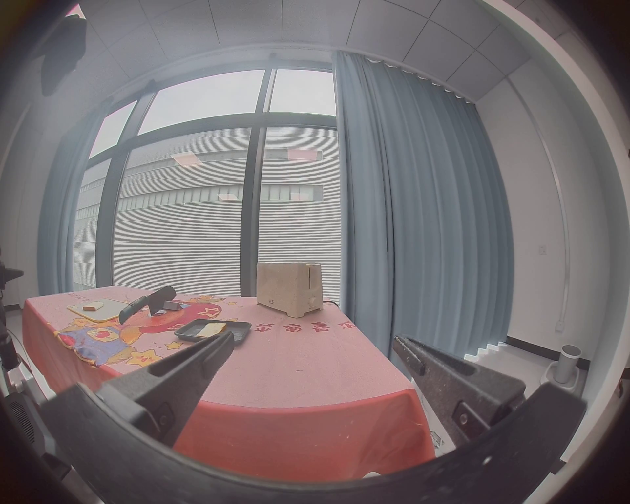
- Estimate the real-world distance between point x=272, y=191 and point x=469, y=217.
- 1493 millimetres
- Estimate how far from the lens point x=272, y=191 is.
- 1095 millimetres
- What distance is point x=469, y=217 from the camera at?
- 1054 millimetres
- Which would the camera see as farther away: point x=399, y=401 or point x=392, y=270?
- point x=392, y=270
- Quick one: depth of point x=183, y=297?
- 636 millimetres
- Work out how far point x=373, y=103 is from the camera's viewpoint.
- 1007 millimetres
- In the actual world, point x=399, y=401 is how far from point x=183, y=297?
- 829 millimetres
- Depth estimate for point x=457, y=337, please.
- 1012 millimetres
